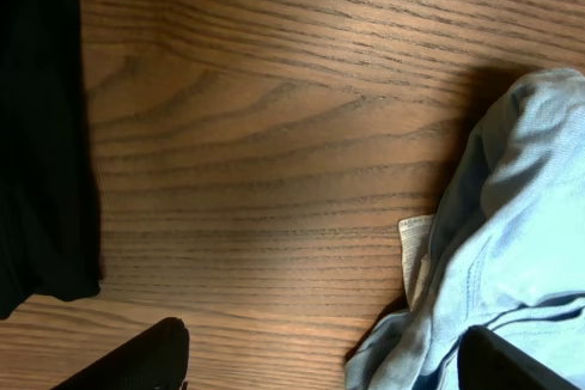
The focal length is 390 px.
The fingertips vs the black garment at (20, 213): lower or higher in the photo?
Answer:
lower
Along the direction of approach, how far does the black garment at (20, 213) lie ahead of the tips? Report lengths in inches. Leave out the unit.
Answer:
2.4
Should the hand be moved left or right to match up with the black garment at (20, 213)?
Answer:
left
